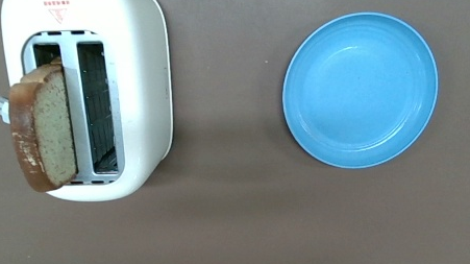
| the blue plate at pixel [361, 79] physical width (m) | 0.20 |
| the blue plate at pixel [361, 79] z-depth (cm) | 53 |
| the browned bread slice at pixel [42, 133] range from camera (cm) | 34 |
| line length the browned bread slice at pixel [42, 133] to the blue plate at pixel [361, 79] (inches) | 15 |
